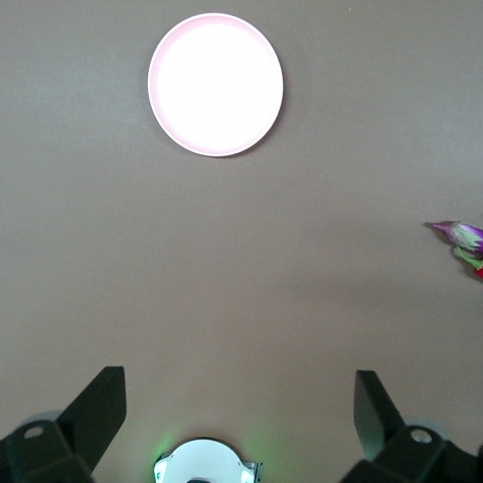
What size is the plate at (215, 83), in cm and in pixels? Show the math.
Real span ≈ 19.8 cm
Opposite edges: (165, 35), (264, 134)
Apparent span = √((264 - 165)² + (134 - 35)²) = 140 px
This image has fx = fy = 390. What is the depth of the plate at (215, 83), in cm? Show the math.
Depth = focal length · real span / apparent span = 390 · 19.8 / 140 = 55.2 cm
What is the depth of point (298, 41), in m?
0.579
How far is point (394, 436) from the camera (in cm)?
10.9
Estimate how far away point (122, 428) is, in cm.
72.0
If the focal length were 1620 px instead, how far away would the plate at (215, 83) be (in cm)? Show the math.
Depth = focal length · real span / apparent span = 1620 · 19.8 / 140 = 229.1 cm
